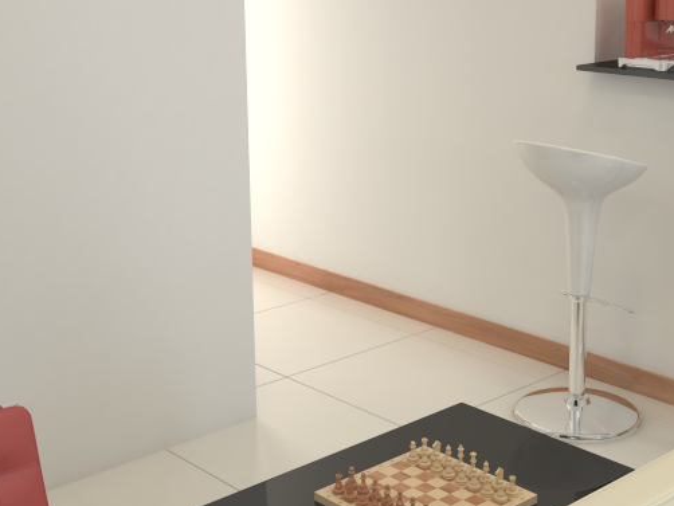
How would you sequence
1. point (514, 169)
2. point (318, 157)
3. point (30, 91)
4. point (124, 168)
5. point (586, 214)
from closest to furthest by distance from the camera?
point (30, 91), point (124, 168), point (586, 214), point (514, 169), point (318, 157)

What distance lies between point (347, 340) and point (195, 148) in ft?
4.77

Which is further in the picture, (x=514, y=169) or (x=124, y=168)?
(x=514, y=169)

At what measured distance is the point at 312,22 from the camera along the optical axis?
5438 mm

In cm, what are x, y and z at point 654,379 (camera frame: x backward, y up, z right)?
(-436, -46, 116)

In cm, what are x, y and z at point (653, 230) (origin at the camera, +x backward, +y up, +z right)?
(-425, 8, 113)

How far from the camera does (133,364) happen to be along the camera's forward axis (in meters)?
3.89

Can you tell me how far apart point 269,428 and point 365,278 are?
1.44 meters

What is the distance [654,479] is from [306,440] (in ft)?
6.83

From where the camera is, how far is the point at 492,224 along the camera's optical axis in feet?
15.9

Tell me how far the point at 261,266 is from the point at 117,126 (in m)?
2.47

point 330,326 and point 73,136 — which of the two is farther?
point 330,326

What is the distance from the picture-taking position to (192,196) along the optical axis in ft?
12.8

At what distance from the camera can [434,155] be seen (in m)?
5.01

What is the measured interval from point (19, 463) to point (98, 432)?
1552 mm

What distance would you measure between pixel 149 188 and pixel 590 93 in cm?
167

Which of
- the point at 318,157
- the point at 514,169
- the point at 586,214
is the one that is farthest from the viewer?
the point at 318,157

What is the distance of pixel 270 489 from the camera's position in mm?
2843

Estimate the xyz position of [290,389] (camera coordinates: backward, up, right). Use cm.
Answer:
(-453, -51, -17)

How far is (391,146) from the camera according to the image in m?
5.20

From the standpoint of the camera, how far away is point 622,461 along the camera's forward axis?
3.90m

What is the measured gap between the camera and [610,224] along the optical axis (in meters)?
4.39

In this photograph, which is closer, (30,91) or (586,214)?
(30,91)
